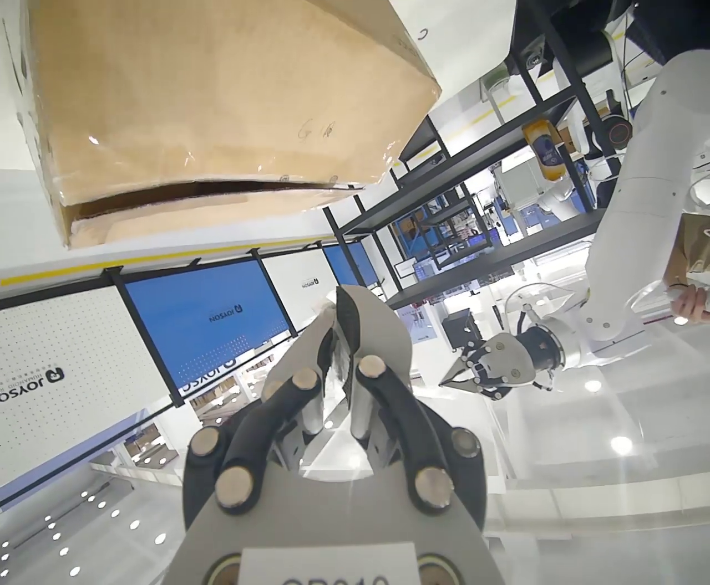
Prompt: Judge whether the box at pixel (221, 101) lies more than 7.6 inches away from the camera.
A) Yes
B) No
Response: B) No

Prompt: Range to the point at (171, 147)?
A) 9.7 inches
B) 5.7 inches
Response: B) 5.7 inches

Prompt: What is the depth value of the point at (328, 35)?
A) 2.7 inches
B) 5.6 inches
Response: B) 5.6 inches

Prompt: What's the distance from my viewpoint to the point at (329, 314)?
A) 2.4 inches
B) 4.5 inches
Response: B) 4.5 inches

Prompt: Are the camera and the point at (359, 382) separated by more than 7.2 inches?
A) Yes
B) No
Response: B) No

